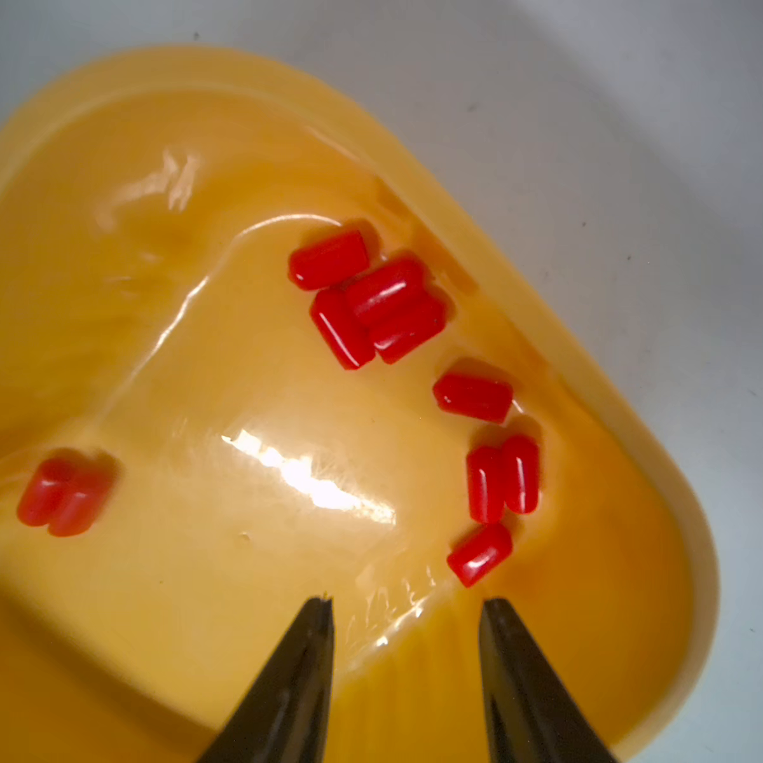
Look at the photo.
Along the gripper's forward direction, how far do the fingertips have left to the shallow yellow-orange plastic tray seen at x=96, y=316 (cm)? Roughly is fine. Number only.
5
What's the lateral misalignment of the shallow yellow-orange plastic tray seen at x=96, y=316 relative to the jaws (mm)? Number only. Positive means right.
-87
